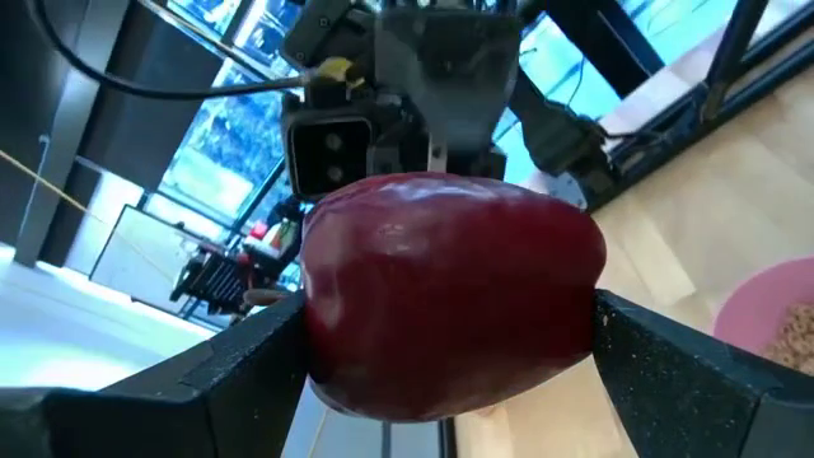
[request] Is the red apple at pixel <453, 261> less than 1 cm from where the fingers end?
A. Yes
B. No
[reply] B.
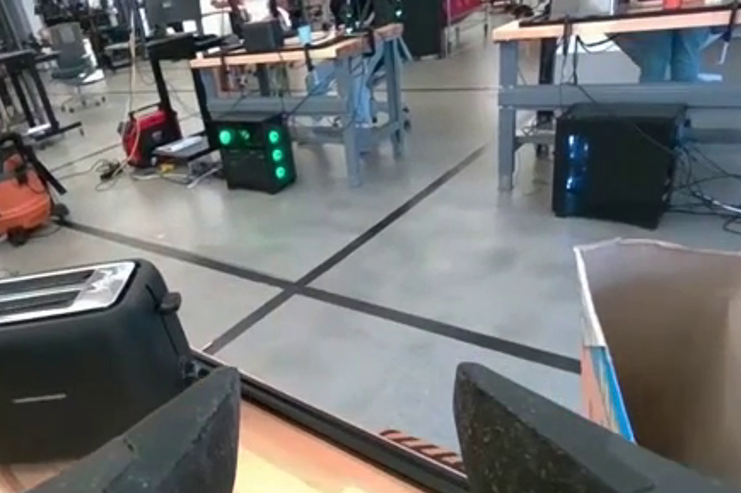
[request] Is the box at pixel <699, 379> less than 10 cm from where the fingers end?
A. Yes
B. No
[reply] B.
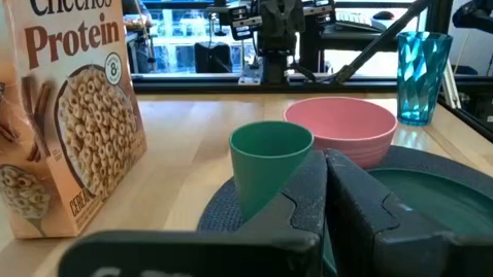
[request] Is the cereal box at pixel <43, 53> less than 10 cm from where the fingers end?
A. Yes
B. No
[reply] B.
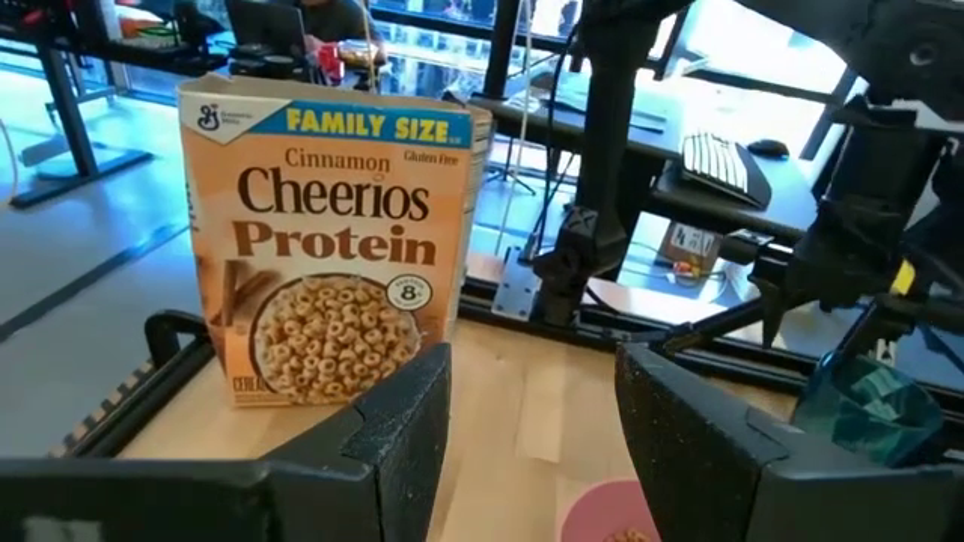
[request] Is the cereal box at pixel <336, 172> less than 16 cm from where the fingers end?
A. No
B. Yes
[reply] A.
